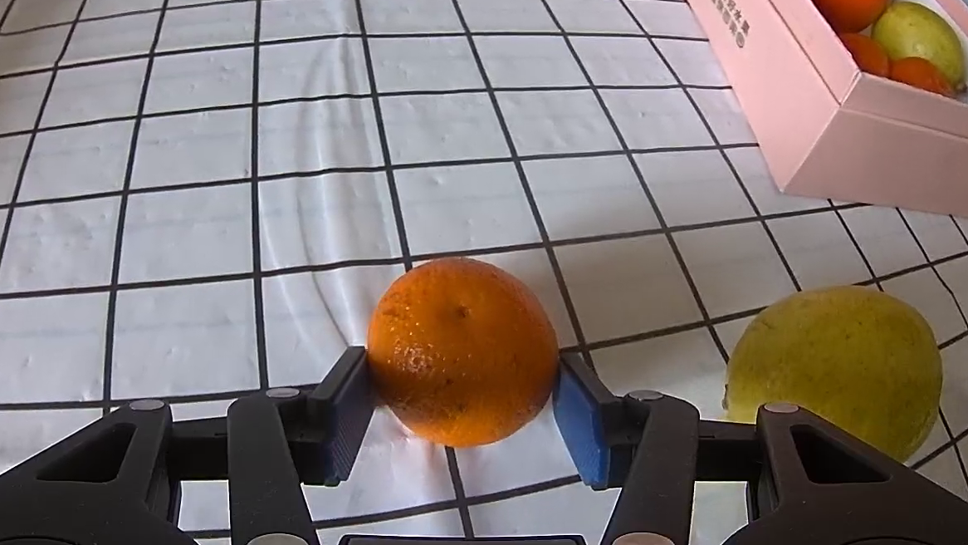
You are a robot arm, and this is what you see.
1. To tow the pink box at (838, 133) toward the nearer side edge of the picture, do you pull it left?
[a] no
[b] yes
a
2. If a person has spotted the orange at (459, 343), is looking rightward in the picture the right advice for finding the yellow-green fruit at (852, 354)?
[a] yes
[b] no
a
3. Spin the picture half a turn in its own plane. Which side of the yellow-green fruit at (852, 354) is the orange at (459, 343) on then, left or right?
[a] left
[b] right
b
